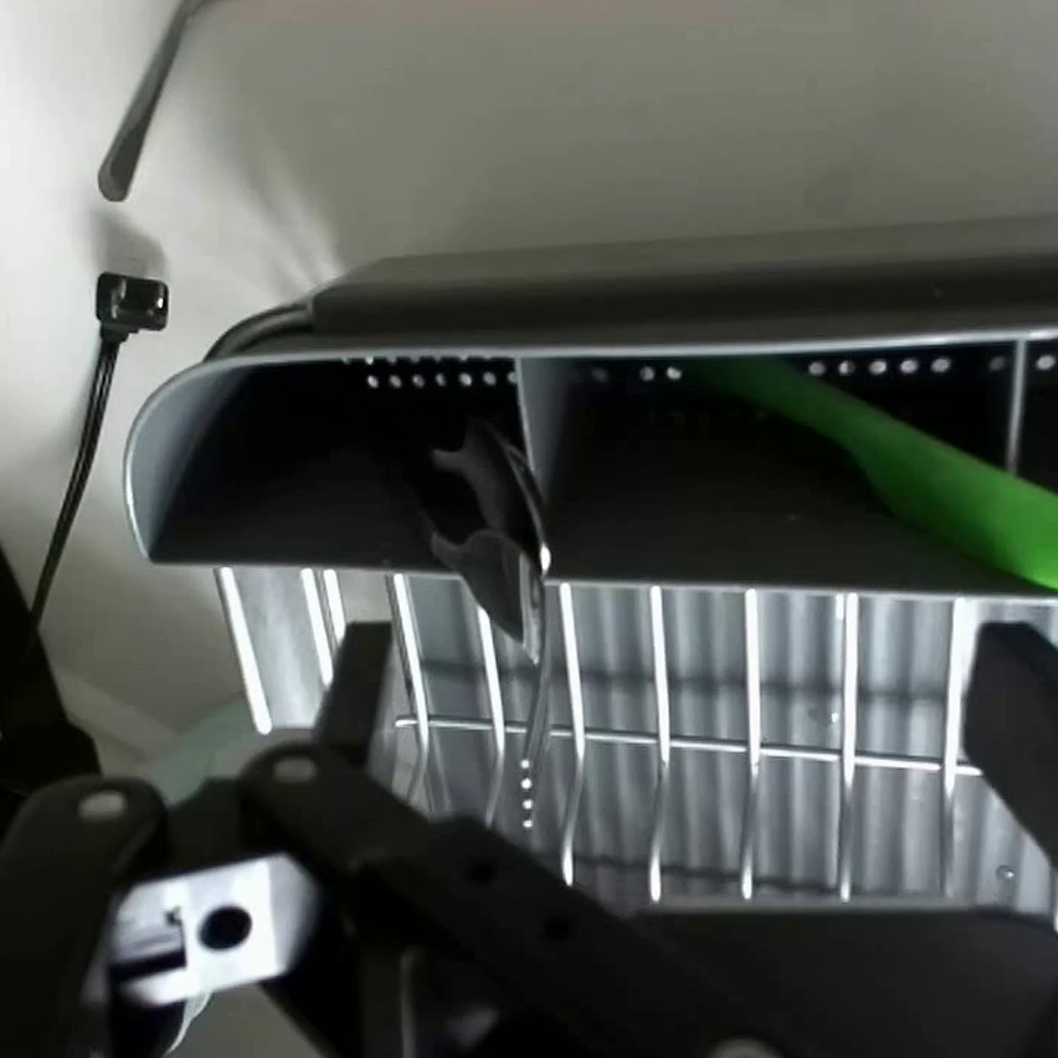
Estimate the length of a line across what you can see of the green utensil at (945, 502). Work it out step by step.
Actual span ≈ 1.8 cm
Endpoints: (932, 532), (967, 454)
Apparent span = √((967 - 932)² + (532 - 454)²) = 85 px
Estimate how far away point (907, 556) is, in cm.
22.2
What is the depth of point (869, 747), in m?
0.365
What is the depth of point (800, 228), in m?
0.336
